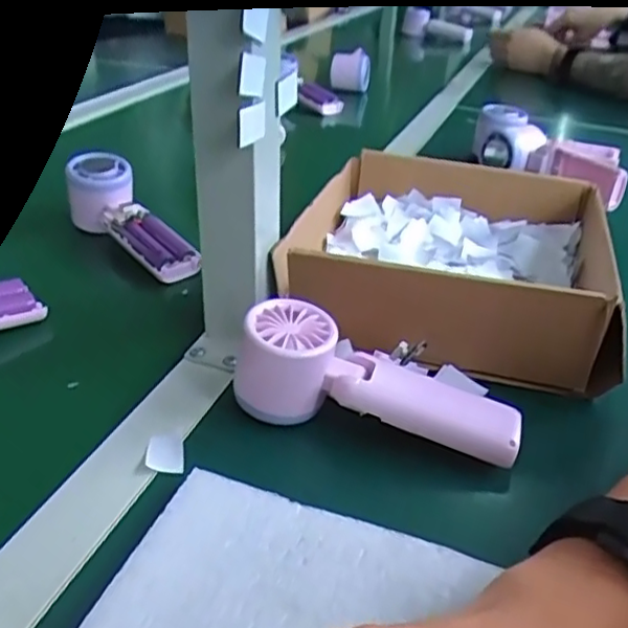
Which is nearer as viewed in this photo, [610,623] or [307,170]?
[610,623]

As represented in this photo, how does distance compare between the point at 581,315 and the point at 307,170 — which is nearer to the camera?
the point at 581,315

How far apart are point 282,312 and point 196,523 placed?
129mm

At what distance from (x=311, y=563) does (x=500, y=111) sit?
0.607 metres

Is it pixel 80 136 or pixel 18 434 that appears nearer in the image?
pixel 18 434

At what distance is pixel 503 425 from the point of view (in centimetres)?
36.8

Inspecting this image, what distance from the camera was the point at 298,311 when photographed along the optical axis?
39.5 cm

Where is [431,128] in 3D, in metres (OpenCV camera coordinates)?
(0.169, -0.267, 0.954)

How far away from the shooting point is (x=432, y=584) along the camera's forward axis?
292 millimetres

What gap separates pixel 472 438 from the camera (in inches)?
14.28

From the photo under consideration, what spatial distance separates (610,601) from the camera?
0.772ft

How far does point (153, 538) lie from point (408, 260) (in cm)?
29.2

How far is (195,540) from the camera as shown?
0.305m

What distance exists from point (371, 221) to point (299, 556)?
317 millimetres

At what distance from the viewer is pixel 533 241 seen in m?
0.539

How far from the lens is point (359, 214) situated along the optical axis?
0.566m

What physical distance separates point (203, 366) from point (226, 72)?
0.184 metres

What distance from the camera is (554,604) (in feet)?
0.760

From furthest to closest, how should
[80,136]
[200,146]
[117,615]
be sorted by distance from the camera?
[80,136]
[200,146]
[117,615]

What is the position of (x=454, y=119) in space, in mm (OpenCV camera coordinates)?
(198, -273, 932)

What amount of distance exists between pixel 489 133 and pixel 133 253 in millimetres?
421

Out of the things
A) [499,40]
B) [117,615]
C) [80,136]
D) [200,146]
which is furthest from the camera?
[499,40]

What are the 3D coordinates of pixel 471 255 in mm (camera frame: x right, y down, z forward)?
(124, -46, 524)
